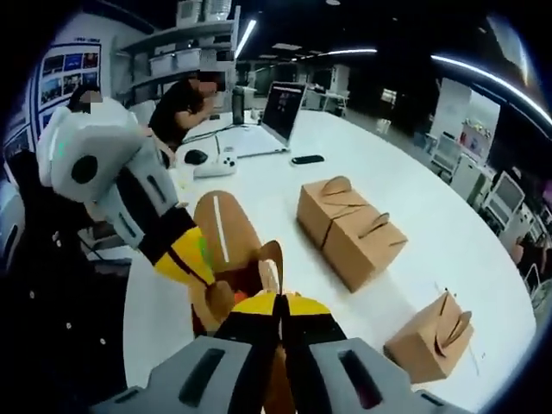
(1) Estimate the camera's range to point (360, 122). In cm, please.
Solution: Roughly 454.0 centimeters.
(2) Tell me: point (254, 53) or point (129, 227), which is nearer the camera?
Solution: Closer: point (129, 227)
(3) Tell me if point (291, 72) is nearer to the camera than 300 centimeters. Yes or no?
Solution: No.
(4) Along the viewing direction, how far away is point (191, 160), in cm?
Solution: 56.6 centimeters or so.
(5) Compute the norm of the vector from point (191, 160) to point (162, 286). In cm, please.
Solution: 45.4 centimeters
(6) what is distance between point (129, 227) and point (254, 53)
In cm, please.
Solution: Roughly 615.4 centimeters.
(7) Out of point (434, 178) and point (162, 286), which is closer in?
Solution: That's point (162, 286).
(8) What's the 3D distance point (434, 178) to point (291, 72), in cm?
Solution: Approximately 561.1 centimeters.
